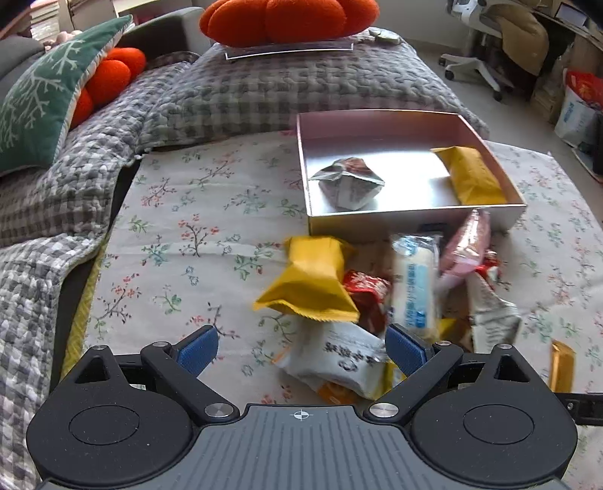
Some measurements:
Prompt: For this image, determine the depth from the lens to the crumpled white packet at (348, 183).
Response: Approximately 26.0 cm.

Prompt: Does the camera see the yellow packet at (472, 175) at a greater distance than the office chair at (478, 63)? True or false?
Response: False.

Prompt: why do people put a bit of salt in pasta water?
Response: to season the pasta

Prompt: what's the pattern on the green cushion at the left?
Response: it has a pale, branching design that looks like twigs or coral.

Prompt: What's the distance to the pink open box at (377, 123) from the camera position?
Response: Approximately 35.6 cm.

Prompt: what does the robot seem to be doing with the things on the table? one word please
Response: sorting

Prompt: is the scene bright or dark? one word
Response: bright

